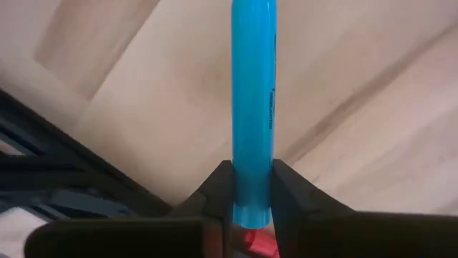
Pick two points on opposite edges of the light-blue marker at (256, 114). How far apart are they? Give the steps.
Actual span ≈ 1.6 cm
Endpoints: (232, 114), (274, 114)
Span in pixels = 274 - 232 = 42 px
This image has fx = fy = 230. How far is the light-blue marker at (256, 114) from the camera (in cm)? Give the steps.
Depth = focal length × actual span / span in pixels = 230 × 1.6 / 42 = 8.8 cm
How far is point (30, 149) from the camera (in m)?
0.169
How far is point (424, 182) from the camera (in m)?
0.182
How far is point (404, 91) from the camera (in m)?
0.153
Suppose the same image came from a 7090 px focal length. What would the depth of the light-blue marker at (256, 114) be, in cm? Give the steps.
Depth = focal length × actual span / span in pixels = 7090 × 1.6 / 42 = 270.1 cm
